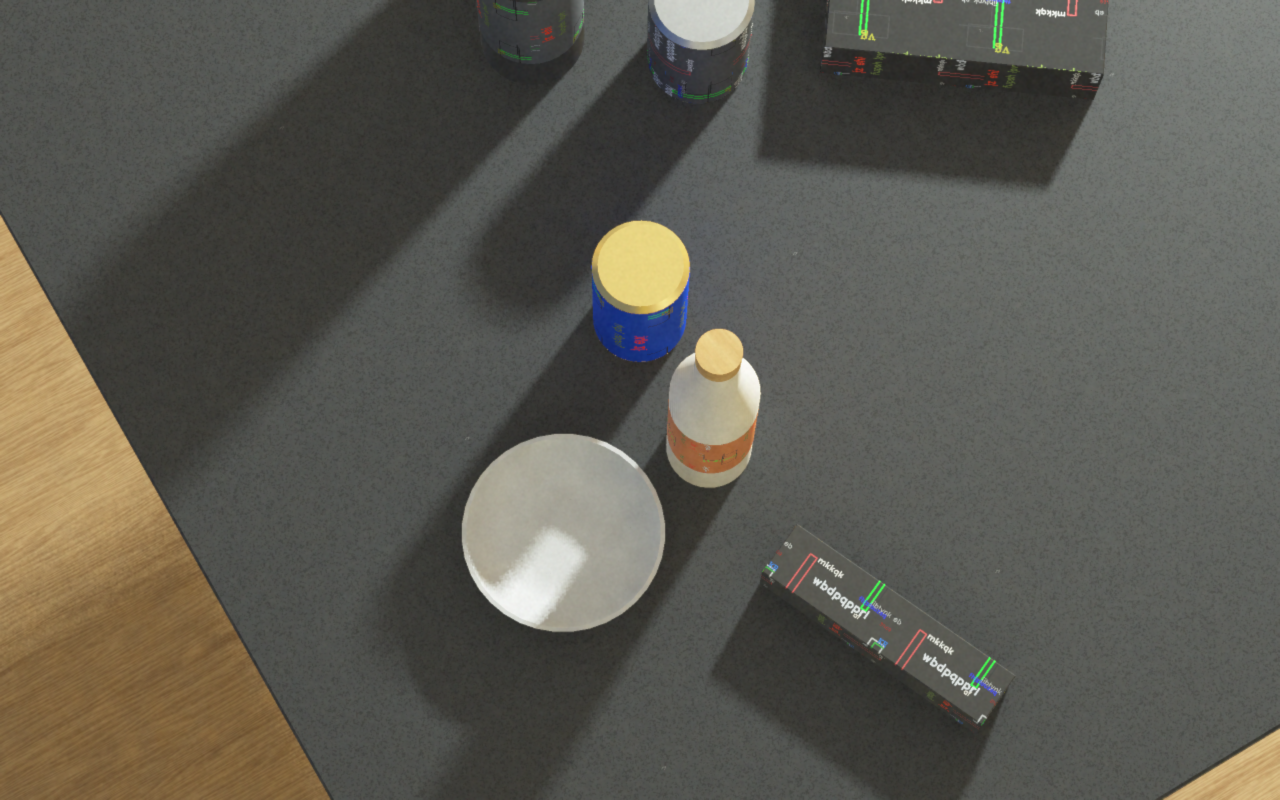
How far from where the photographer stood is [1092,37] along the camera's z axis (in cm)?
216.5

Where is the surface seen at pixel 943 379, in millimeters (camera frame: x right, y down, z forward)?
(215, -14, 2146)

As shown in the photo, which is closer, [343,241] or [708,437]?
[708,437]

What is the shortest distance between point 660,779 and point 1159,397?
44.5 cm

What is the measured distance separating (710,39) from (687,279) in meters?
0.178

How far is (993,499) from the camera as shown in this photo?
2123 mm

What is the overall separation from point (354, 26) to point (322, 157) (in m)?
0.104

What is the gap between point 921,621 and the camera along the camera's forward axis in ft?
6.764

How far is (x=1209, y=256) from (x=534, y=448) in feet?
1.656

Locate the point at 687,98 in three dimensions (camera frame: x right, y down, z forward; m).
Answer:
(0.034, -0.218, 2.190)

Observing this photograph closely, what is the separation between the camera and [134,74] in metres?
2.205

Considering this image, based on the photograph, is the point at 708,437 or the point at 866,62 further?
the point at 866,62

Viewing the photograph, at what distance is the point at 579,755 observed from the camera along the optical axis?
2072 mm

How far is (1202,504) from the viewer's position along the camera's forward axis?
2.123 meters

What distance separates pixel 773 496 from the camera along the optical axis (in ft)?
6.963

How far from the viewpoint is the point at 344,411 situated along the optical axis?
7.011 ft

